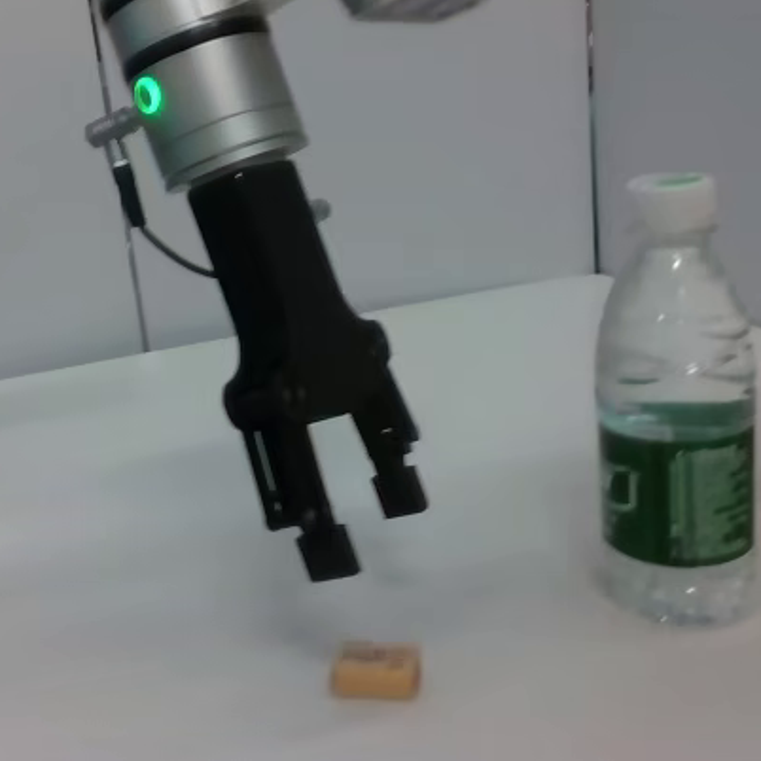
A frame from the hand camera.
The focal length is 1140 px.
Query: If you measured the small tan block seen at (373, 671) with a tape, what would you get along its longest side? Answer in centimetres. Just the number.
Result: 3.4
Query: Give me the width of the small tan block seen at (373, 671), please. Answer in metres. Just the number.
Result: 0.021
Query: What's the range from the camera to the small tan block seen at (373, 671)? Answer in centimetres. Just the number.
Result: 43.4
